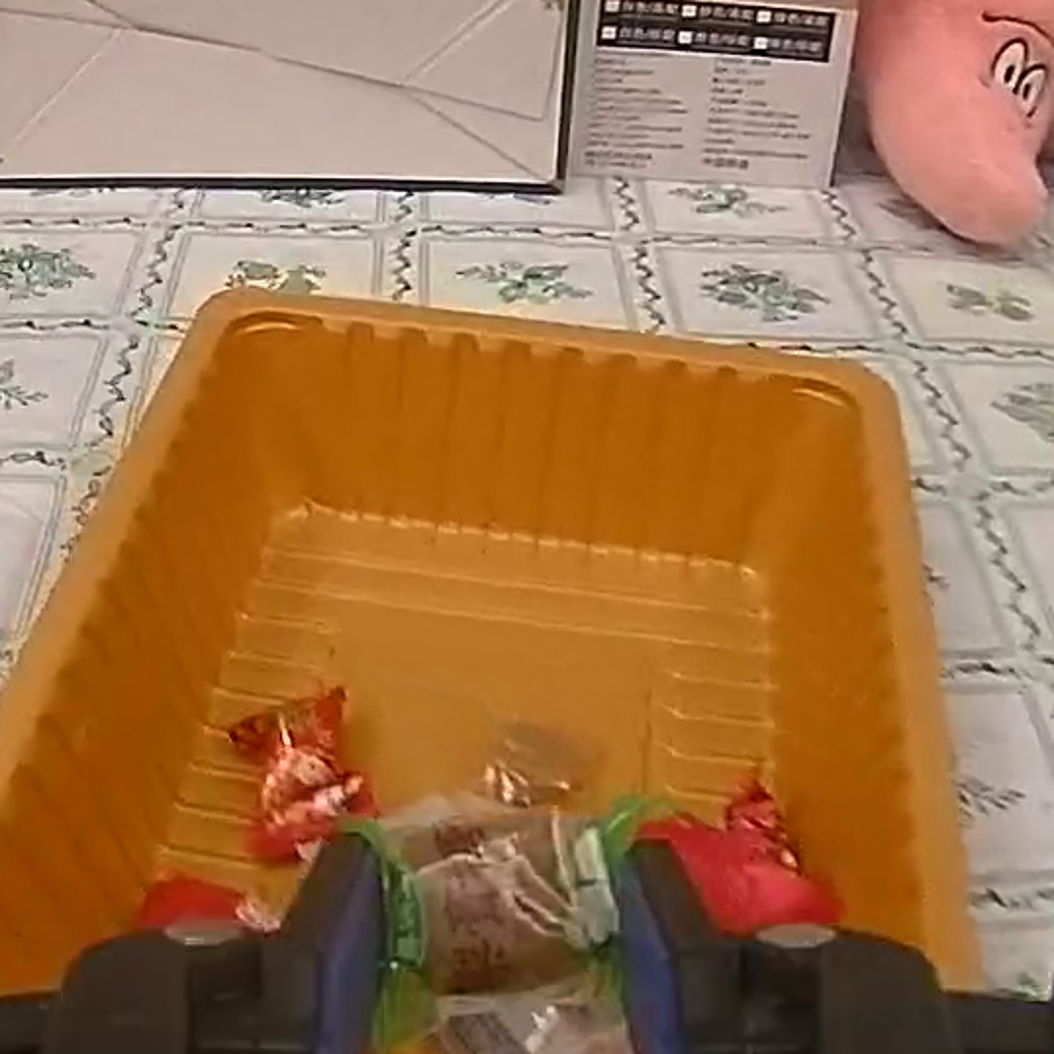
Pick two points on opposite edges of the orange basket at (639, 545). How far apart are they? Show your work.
Real size ~ 21.8 cm
Opposite edges: (24, 646), (933, 634)
Size in the image = sqrt((933 - 24)**2 + (646 - 634)**2) = 909 px
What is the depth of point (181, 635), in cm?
38.5
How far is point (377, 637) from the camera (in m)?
0.428
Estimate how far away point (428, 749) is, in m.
0.395
